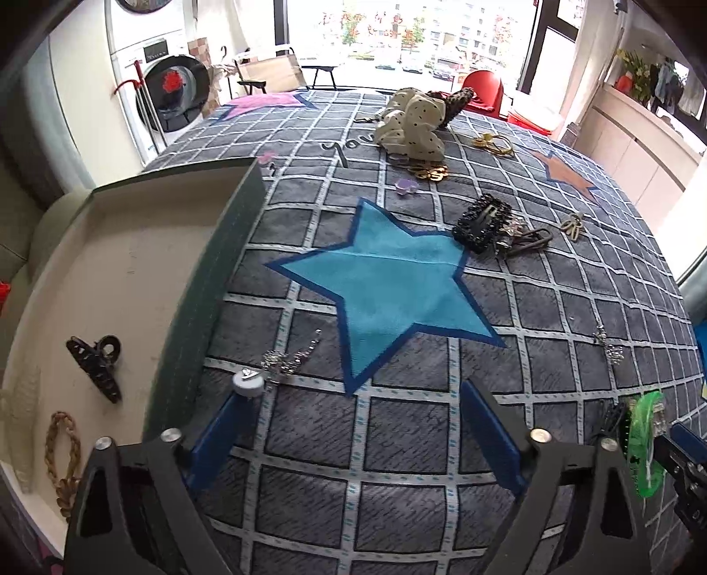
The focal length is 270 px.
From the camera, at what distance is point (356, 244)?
0.167m

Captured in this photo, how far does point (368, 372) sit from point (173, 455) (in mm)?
90

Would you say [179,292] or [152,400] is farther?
[179,292]

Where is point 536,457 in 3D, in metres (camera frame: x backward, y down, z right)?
(-0.058, 0.045, 0.053)

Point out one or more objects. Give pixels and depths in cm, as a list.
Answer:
- open box [132, 265]: 15.0 cm

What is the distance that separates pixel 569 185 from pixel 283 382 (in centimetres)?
38.7

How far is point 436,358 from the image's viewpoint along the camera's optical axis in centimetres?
12.9

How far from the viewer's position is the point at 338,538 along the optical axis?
0.271 feet

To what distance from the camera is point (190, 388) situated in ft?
0.354

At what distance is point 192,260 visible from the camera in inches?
6.03

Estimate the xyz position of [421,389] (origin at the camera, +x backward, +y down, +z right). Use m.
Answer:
(-0.120, 0.040, 0.030)

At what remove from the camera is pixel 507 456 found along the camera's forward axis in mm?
65

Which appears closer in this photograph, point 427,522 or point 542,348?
point 427,522

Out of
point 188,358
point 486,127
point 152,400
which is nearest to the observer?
point 152,400

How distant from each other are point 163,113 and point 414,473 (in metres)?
1.900

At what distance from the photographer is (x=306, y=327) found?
136 millimetres

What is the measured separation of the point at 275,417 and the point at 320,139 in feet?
0.868

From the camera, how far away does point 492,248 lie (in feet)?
0.565
